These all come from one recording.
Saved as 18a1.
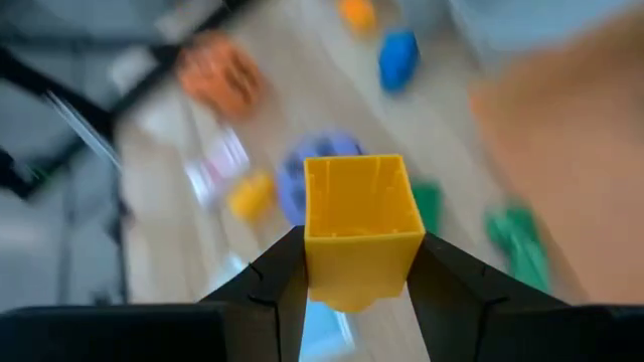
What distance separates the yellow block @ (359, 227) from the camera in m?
0.113 meters.
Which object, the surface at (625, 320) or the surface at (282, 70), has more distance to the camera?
The surface at (282, 70).
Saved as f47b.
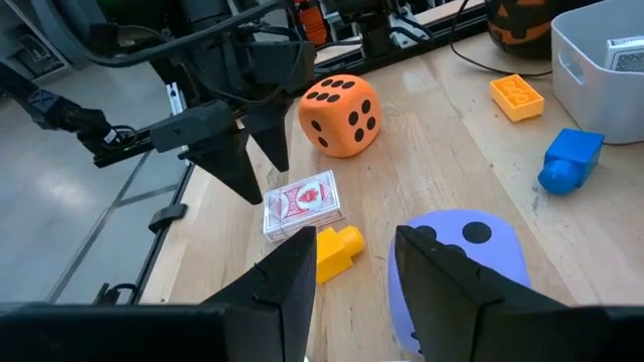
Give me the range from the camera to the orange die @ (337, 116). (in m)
0.383 meters.
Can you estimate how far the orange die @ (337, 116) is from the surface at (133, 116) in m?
3.516 meters.
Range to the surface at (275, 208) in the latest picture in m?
0.374 meters.
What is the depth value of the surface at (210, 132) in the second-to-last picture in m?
0.507 meters.
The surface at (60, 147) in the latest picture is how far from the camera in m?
3.580 meters.
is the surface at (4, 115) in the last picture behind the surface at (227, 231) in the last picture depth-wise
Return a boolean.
True
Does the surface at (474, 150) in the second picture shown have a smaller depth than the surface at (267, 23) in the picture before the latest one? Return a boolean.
True
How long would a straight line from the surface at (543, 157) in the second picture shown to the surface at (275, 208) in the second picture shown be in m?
0.285 meters.
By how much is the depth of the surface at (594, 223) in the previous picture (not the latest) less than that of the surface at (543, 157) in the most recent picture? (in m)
0.078 meters.
